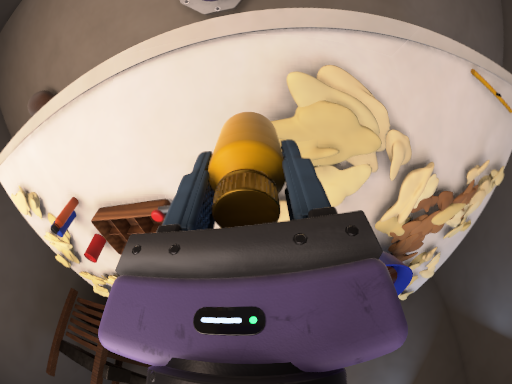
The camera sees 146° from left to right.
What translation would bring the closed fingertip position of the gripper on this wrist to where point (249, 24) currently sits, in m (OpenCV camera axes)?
(-0.004, -0.225, 0.073)

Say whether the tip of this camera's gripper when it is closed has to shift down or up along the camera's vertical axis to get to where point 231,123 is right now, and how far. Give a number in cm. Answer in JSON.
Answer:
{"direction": "up", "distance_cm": 2.9}

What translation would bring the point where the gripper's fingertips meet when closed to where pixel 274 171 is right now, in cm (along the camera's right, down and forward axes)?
(1.6, 1.1, -3.5)

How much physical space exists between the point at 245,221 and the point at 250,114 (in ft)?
0.305

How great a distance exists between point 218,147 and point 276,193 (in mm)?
48

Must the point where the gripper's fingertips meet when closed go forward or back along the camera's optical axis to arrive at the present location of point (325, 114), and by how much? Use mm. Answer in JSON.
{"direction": "forward", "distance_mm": 130}

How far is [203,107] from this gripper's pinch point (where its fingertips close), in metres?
0.222

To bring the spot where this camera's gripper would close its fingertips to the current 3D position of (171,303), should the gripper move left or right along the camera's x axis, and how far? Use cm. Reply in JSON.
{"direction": "left", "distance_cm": 1.9}

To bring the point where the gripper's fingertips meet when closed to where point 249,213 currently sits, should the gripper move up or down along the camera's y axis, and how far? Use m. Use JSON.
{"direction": "down", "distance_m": 0.034}

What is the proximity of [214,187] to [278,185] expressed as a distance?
0.041 meters

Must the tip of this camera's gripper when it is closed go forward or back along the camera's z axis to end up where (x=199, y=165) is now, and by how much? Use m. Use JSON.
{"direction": "back", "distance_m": 0.023}

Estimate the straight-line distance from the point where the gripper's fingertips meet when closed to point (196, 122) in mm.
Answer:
231

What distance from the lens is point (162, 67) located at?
265 millimetres

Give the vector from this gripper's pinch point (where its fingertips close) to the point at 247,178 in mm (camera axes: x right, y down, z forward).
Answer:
(1, 17, -52)

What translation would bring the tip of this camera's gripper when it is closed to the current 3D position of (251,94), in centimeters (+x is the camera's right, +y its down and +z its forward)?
(-0.2, -13.8, 15.4)

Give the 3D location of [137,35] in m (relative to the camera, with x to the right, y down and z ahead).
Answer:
(-0.641, -0.846, 0.715)

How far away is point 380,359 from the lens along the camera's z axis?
1.486 m

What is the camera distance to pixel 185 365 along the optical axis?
33mm

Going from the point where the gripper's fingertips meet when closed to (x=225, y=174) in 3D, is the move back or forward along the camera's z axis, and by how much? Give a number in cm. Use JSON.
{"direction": "back", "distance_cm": 3.9}

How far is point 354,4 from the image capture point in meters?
0.630
